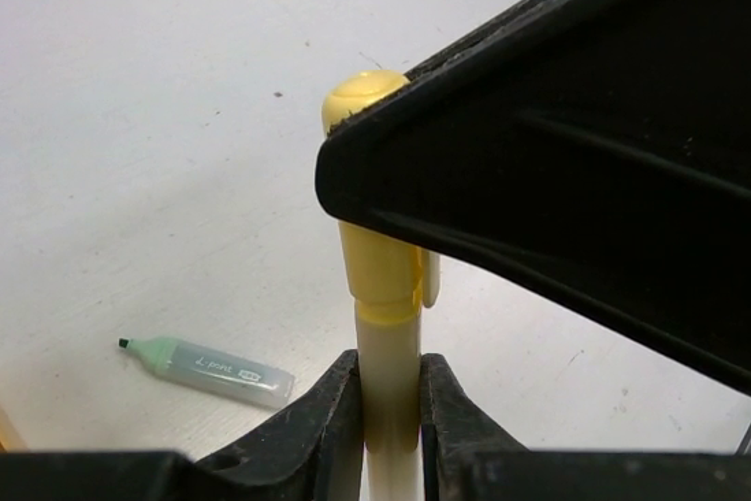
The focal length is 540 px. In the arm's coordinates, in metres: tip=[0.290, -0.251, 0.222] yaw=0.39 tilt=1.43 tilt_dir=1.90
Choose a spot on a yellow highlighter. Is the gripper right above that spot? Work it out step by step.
Yellow highlighter: pixel (385, 314)
Going straight down, the gripper lands at: (394, 365)
Gap right in the image ≈ -0.016 m
Gap up in the image ≈ -0.008 m, after correcting for the viewing angle (in raw pixels, the point is above the landing spot)
Image right, in the arm's axes = (cos(yaw), sin(yaw)) = (cos(0.39), sin(0.39)) = (0.925, 0.380)
Image up, in the arm's axes = (-sin(yaw), cos(yaw)) = (-0.380, 0.925)
Move = gap right * image right + gap up * image up = -0.016 * (0.925, 0.380) + (-0.008) * (-0.380, 0.925) = (-0.012, -0.013) m
Target = tip + move = (0.290, -0.251) + (-0.012, -0.013) = (0.278, -0.264) m
Distance to move = sqrt((-0.012)^2 + (-0.013)^2) = 0.018 m
Lined up (within 0.02 m)? 0.018 < 0.02, so yes
